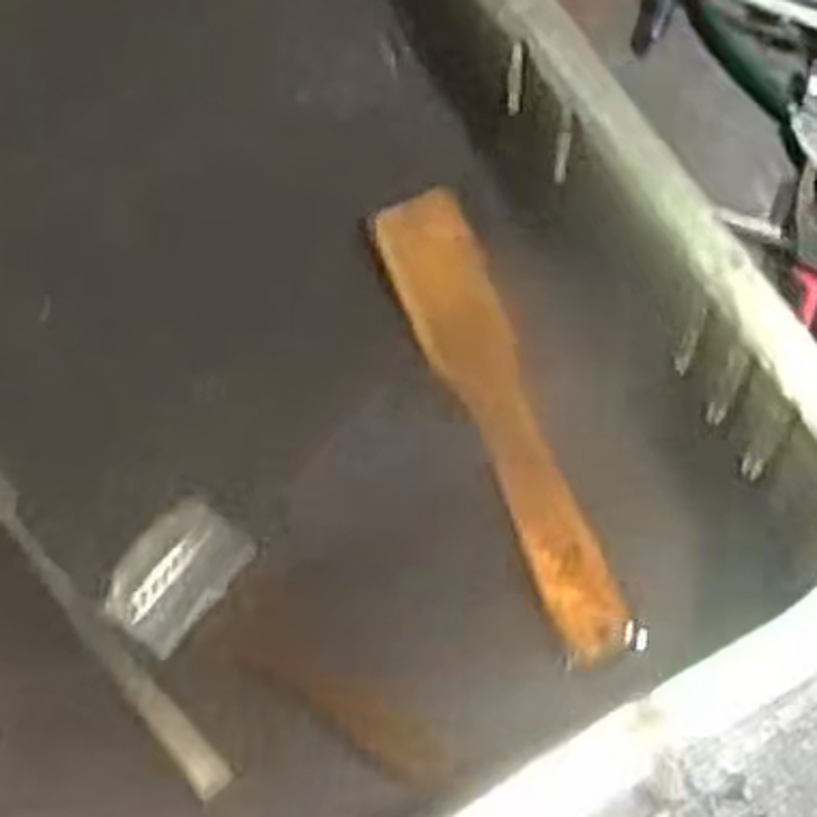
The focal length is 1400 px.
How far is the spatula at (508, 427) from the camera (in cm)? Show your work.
Edges: (406, 199), (622, 652)
Real size ~ 20.3 cm
Size in pixels = sqrt((622 - 406)**2 + (652 - 199)**2) = 502 px
Depth = focal length * real size / size in pixels = 1400 * 20.3 / 502 = 56.6 cm
